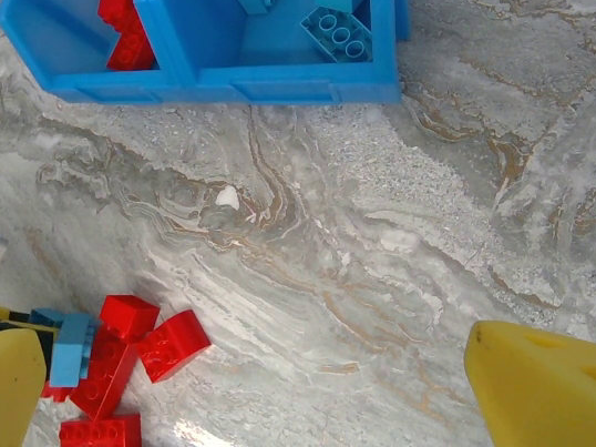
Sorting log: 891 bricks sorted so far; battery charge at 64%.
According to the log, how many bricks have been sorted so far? 891 bricks
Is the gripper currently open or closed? It is open.
Is the tray @ (227, 83) to the gripper's left or to its right? Use a full sentence. In this image, the tray @ (227, 83) sits on the gripper's left.
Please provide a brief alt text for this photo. Toy bricks and blue bins on a marbled surface
Guess how far the tray @ (227, 83) is from the lens. Use a full sentence. The distance between the camera and the tray @ (227, 83) comes out to 31 centimeters.
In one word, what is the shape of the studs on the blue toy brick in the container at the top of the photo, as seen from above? Round
